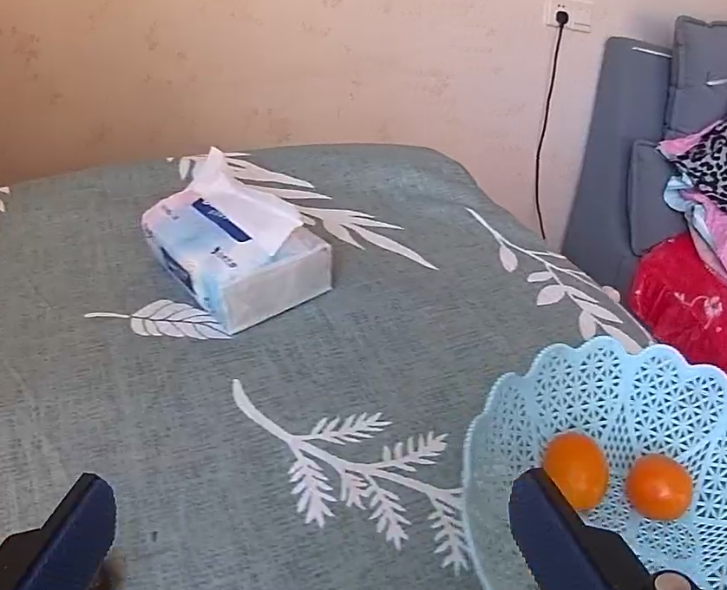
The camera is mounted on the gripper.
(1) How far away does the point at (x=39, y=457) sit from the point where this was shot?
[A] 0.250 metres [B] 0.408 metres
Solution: [A]
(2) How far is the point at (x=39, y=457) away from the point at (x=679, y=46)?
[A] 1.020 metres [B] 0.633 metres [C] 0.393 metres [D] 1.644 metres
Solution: [D]
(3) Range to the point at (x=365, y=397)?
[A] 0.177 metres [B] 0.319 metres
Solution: [B]
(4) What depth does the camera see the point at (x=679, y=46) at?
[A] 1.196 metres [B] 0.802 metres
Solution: [A]
